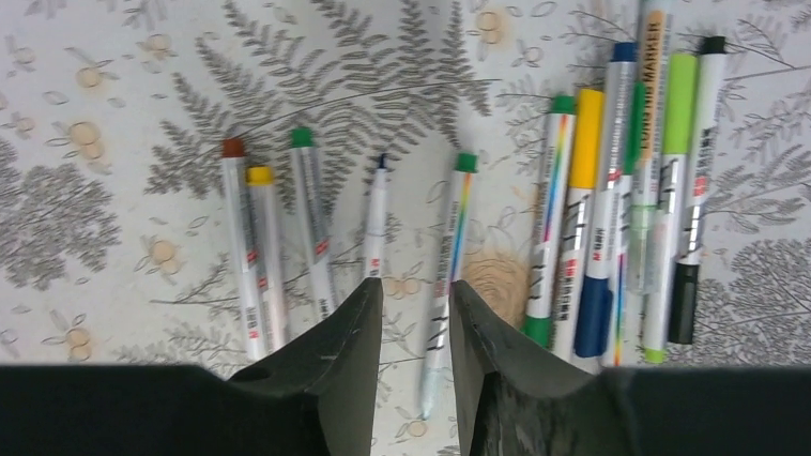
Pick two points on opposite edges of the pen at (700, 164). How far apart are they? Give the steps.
Actual size ≈ 13.7 cm
Endpoints: (680, 342), (715, 36)
Size in the image = √((715 - 680)² + (342 - 36)²) = 308 px
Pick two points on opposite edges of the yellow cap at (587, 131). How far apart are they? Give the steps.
Actual size ≈ 4.1 cm
Endpoints: (581, 187), (592, 90)
Size in the image = √((592 - 581)² + (187 - 90)²) = 98 px
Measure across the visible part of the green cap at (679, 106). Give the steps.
Actual size ≈ 4.1 cm
Endpoints: (676, 153), (684, 54)
Size in the image = √((684 - 676)² + (153 - 54)²) = 99 px
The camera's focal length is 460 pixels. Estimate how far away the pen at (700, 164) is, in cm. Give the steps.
Distance from the camera = focal length × actual size / size in the image = 460 × 13.7 / 308 = 20.5 cm
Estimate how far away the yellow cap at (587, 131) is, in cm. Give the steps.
Distance from the camera = focal length × actual size / size in the image = 460 × 4.1 / 98 = 19.2 cm
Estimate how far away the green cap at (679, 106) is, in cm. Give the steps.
Distance from the camera = focal length × actual size / size in the image = 460 × 4.1 / 99 = 19.1 cm
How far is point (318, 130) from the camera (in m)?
0.203
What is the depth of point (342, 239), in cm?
21.3
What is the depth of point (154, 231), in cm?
20.9
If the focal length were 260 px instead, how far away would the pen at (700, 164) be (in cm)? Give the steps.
Distance from the camera = focal length × actual size / size in the image = 260 × 13.7 / 308 = 11.6 cm
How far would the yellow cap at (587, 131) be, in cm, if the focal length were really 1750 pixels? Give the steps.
Distance from the camera = focal length × actual size / size in the image = 1750 × 4.1 / 98 = 73.2 cm
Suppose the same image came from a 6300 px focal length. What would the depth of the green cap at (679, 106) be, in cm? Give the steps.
Distance from the camera = focal length × actual size / size in the image = 6300 × 4.1 / 99 = 260.9 cm
